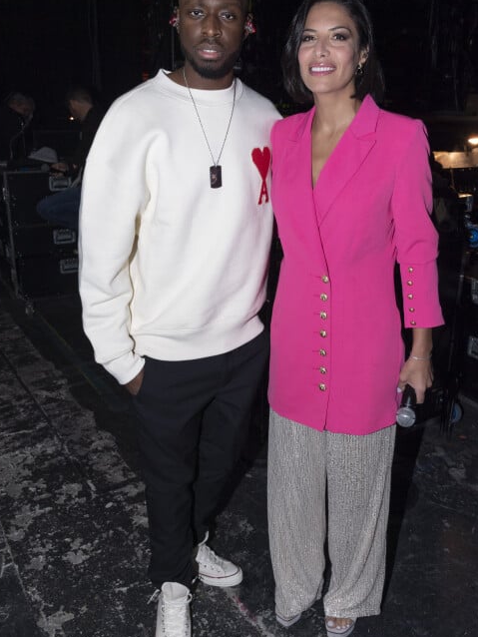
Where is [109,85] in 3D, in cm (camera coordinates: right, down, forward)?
(-187, -335, 867)

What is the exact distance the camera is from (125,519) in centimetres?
267

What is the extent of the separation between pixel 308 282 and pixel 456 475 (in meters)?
1.75

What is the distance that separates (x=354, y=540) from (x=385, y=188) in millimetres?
1115

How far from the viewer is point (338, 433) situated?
72.3 inches

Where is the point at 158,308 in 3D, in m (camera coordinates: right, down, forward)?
(-0.24, -0.03, 1.79)

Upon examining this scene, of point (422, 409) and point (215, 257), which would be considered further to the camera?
point (422, 409)

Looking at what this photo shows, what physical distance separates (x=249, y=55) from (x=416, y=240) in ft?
17.1

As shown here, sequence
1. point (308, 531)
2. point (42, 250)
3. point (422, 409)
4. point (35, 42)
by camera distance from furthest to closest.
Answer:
point (35, 42) > point (42, 250) > point (422, 409) > point (308, 531)

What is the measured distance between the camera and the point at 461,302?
3289 mm

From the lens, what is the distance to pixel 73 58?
8.44m

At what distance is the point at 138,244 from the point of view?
1803 millimetres

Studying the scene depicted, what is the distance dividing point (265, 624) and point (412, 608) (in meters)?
0.54

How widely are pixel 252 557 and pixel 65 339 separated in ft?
9.22

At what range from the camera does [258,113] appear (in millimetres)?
1868

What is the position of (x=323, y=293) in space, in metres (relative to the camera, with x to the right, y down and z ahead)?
(0.25, -0.07, 1.73)

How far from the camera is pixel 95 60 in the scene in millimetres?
8520

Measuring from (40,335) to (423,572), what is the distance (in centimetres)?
348

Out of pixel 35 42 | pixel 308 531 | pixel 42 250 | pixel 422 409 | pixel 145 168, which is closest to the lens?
pixel 145 168

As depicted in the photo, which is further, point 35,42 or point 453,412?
point 35,42

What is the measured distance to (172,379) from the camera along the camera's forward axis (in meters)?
1.83

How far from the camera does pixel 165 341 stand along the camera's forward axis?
5.93 ft
